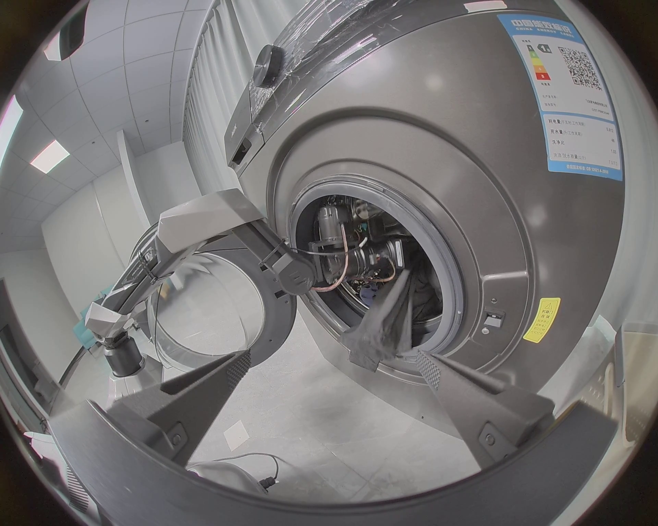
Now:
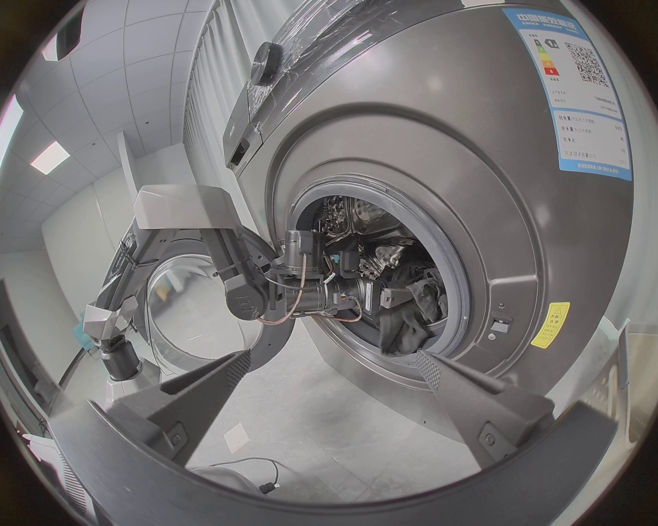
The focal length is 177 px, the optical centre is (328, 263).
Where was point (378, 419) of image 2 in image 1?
[377, 414]
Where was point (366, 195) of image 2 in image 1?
[365, 195]
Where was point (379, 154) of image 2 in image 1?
[377, 156]
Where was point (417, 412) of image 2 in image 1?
[415, 407]
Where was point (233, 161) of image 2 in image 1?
[235, 160]
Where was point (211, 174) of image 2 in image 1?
[211, 172]
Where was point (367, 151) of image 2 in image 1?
[365, 153]
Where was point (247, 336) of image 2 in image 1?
[249, 331]
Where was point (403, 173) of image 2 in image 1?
[400, 174]
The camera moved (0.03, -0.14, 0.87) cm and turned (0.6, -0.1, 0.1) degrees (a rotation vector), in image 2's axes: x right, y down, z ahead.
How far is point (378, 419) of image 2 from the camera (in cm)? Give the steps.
In image 1: (377, 414)
Lens distortion: too large to triangulate
Depth ≈ 41.9 cm
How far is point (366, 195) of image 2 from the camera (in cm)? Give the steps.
In image 1: (365, 195)
Lens distortion: small
Corrected for the turn = (365, 195) rotated by (-0.6, 0.1, -0.1) degrees = (365, 197)
Shift in y = 197 - 195 = 2 px, too small to triangulate
Depth ≈ 17.1 cm
